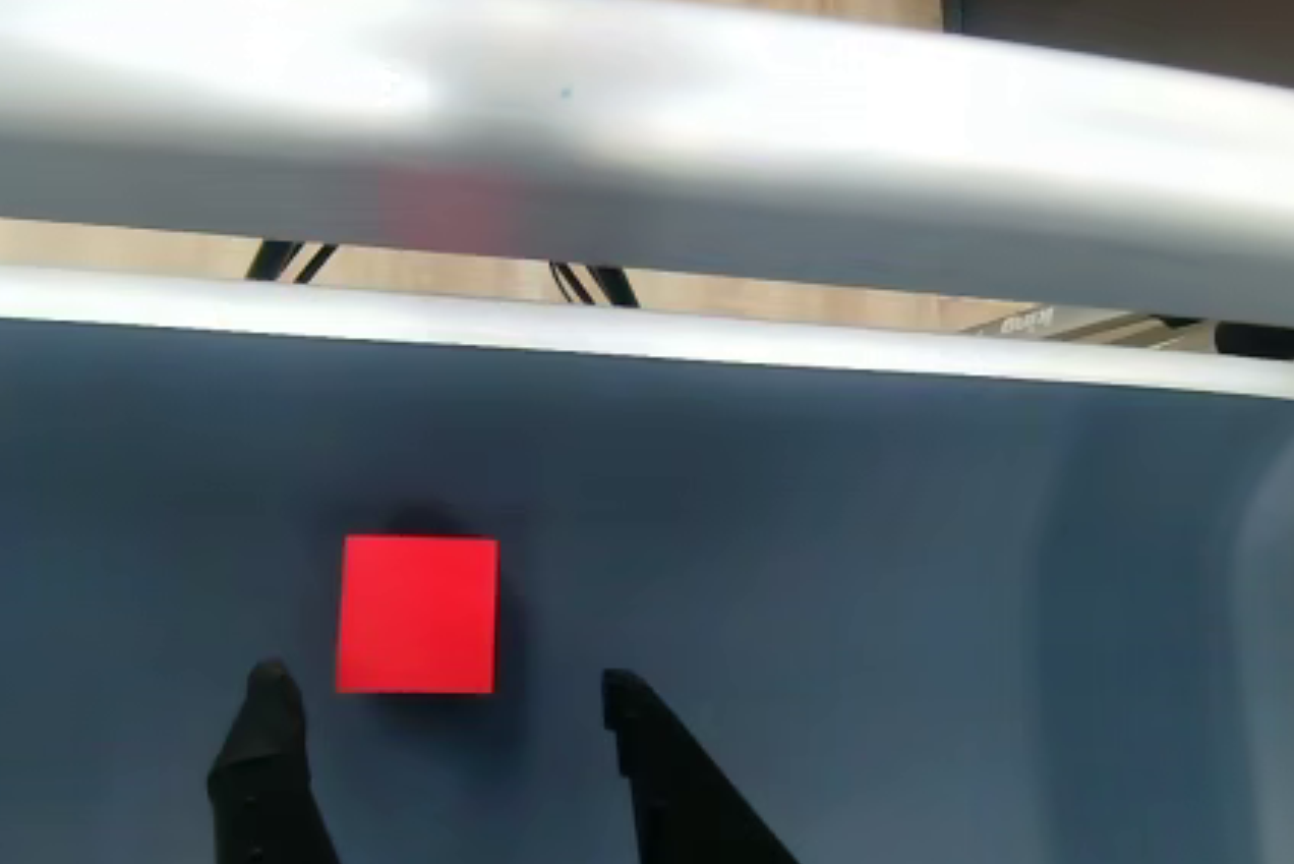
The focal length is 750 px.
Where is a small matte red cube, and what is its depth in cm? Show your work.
Pixel: (422, 596)
Opposite edges: (415, 690), (419, 538)
Span in pixels = sqrt((419 - 415)^2 + (690 - 538)^2) = 152 px
Actual span: about 3.0 cm
Distance = focal length * actual span / span in pixels = 750 * 3.0 / 152 = 14.8 cm
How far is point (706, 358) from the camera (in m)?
0.196
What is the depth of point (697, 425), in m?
0.193
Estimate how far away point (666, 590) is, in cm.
18.6
